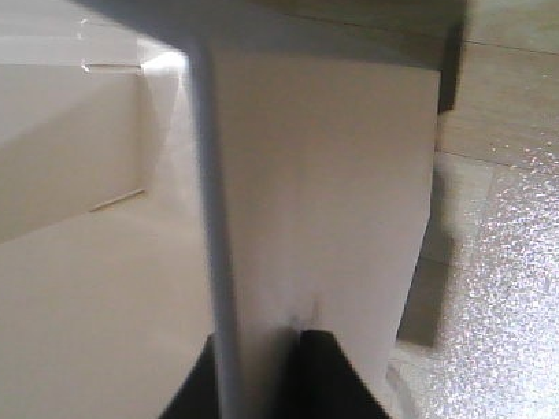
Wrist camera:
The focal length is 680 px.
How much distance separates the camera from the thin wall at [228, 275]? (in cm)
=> 9.2 cm.
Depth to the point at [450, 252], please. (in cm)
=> 76.5 cm.
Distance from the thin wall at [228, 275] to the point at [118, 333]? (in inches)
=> 12.8 in.
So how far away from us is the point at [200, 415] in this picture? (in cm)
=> 8.6 cm.
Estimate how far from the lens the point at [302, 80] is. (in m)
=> 0.125 m.
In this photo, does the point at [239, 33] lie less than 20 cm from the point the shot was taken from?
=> Yes.
